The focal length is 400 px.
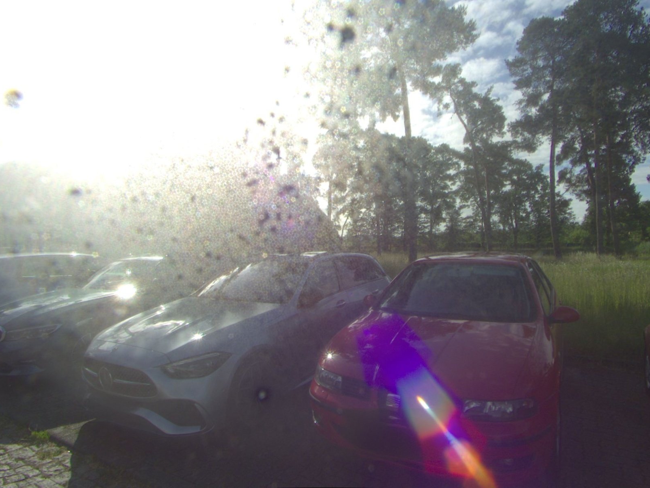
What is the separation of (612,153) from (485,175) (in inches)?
506

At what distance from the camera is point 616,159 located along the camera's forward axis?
4285 cm

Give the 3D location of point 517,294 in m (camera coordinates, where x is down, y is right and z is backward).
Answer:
(0.60, 2.38, -4.94)

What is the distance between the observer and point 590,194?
47.8m

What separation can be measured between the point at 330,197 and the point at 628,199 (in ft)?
109

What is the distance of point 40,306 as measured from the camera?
473cm

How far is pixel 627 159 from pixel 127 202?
157 ft

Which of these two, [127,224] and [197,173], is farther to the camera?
[127,224]

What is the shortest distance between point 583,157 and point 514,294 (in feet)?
141

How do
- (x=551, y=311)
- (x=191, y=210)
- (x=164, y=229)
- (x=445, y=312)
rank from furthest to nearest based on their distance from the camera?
(x=164, y=229)
(x=191, y=210)
(x=445, y=312)
(x=551, y=311)

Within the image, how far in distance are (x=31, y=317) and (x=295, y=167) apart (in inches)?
355

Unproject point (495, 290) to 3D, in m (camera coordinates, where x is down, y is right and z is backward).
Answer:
(0.56, 2.15, -5.04)

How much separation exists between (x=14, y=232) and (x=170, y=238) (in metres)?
24.6

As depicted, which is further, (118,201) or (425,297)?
(118,201)

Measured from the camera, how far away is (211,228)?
2853cm

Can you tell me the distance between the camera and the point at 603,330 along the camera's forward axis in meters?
5.30

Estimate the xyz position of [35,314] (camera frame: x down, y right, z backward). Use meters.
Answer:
(0.78, -3.34, -4.56)

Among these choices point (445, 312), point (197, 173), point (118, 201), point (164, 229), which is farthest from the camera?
point (164, 229)

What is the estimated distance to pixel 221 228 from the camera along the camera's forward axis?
2820 cm

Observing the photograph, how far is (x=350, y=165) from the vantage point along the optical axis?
13598 millimetres

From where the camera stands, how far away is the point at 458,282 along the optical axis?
4601 millimetres

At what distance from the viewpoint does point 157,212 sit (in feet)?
115

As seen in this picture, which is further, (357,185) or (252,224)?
(357,185)
